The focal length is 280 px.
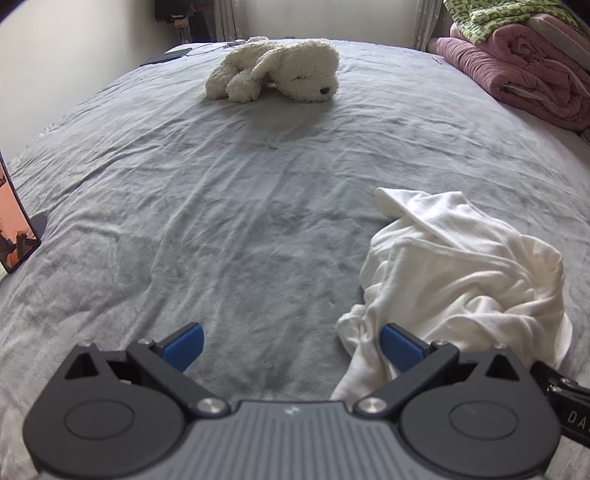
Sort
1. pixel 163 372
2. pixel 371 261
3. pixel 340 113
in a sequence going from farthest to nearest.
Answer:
pixel 340 113 > pixel 371 261 > pixel 163 372

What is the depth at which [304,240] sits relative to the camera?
0.734 ft

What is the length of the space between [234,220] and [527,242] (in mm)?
247

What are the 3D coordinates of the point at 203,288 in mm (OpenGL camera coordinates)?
(-66, -21, -199)

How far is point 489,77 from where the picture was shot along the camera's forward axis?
1.719 feet

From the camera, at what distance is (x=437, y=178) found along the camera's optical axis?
0.909ft

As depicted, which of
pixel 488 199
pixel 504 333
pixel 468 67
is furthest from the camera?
pixel 468 67

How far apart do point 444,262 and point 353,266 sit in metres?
0.070

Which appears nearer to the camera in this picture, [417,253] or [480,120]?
[417,253]

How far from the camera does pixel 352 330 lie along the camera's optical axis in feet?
0.551

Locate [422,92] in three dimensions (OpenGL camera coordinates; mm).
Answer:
(296, 379, -486)

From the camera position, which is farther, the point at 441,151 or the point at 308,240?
the point at 441,151

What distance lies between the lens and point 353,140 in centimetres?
32.7

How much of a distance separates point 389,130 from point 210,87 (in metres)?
0.346

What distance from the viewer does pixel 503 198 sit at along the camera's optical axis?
25.8 centimetres

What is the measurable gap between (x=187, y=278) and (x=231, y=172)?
14.0 centimetres

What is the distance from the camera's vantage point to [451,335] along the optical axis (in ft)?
0.456

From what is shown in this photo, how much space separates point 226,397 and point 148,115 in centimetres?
53.3

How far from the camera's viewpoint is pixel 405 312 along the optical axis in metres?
0.162

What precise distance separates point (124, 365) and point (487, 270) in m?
0.206

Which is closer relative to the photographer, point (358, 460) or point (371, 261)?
point (358, 460)

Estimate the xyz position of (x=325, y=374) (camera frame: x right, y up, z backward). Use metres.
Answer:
(0.021, -0.070, -0.157)

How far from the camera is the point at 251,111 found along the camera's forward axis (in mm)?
396
